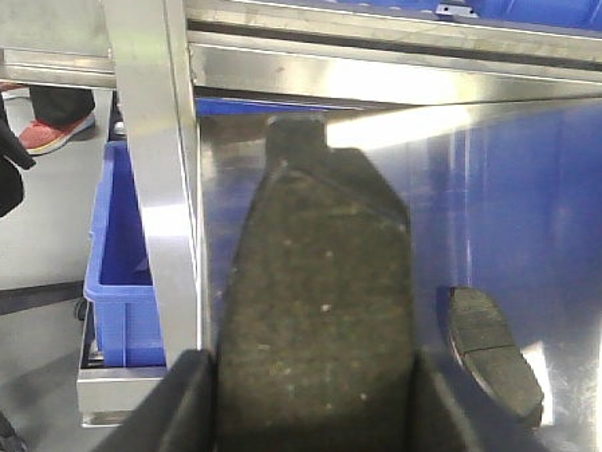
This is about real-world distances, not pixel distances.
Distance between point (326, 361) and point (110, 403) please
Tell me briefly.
About 891 millimeters, straight-line.

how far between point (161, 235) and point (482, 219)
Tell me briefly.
About 332 millimeters apart.

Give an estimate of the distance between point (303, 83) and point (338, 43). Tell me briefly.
Roughly 62 millimeters.

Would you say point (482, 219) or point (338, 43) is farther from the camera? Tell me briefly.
Point (338, 43), I'd say.

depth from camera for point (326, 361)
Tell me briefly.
Close to 104 millimeters.

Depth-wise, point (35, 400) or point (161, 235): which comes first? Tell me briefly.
Point (161, 235).

